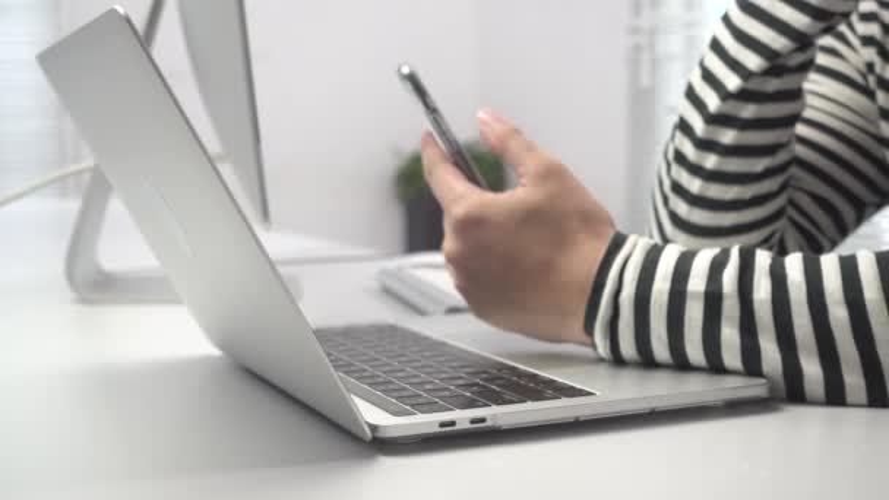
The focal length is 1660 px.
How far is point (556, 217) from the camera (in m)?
0.818
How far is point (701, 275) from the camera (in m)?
0.794
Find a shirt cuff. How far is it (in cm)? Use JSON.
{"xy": [601, 281], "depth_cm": 81.3}
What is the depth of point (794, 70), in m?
0.967
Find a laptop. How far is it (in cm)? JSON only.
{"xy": [272, 317], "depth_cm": 69.9}
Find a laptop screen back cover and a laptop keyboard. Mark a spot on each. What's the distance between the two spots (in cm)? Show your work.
Laptop screen back cover: pixel (190, 211), depth ≈ 71.9 cm
Laptop keyboard: pixel (430, 372), depth ≈ 78.3 cm
Gap across the image ≈ 12.7 cm
Depth gap = 78.3 − 71.9 = 6.4 cm
Total distance = √(gap across the image² + depth gap²) = √(12.7² + 6.4²) = 14.2 cm
